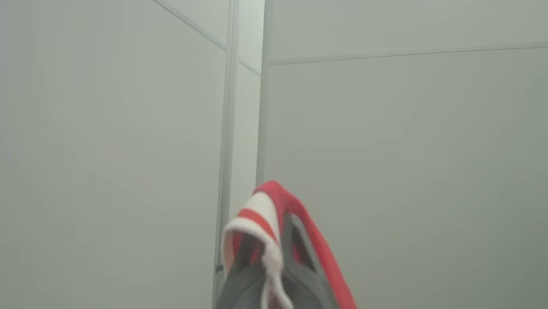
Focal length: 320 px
Can you measure the surface at (317, 150) to the surface at (527, 71)? Give it in mm. -> 427
Can you see whether the surface at (77, 72) or the surface at (355, 222) is farther from the camera? -> surface at (355, 222)
Which of the surface at (461, 215) and the surface at (365, 10) is at the front, depth-wise? -> surface at (461, 215)
